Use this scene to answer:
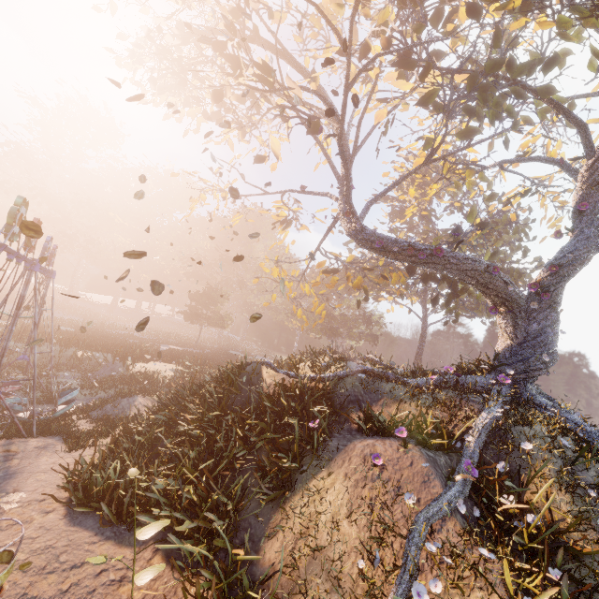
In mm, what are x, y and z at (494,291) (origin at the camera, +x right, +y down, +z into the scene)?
(7859, -320, 12062)

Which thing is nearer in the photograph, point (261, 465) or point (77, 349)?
point (261, 465)

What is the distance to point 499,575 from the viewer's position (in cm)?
487

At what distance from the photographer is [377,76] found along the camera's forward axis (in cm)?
1459

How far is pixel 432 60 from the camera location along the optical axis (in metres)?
12.1

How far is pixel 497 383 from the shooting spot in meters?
11.2

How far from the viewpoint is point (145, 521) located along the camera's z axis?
7.34 m

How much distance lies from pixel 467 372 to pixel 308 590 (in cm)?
948

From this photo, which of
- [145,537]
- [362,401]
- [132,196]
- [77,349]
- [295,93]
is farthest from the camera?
[132,196]

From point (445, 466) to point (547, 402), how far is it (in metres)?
5.55

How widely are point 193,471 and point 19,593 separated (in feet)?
11.5

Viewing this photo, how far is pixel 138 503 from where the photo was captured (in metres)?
7.66

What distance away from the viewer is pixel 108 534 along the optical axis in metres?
7.10

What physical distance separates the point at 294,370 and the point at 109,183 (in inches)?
2607

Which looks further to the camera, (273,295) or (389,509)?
(273,295)

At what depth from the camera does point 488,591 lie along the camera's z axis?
14.7 ft

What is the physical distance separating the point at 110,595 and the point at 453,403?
9883 millimetres

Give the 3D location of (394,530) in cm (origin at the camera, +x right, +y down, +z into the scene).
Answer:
(182, 441, 573)

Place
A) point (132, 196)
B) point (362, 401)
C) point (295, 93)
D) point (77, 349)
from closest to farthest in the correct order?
point (362, 401) < point (295, 93) < point (77, 349) < point (132, 196)

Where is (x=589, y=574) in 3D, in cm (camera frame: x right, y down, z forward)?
(494, 468, 511)

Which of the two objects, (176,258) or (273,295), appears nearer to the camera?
(273,295)

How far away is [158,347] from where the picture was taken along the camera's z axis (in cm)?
3288

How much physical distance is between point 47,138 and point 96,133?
875 centimetres
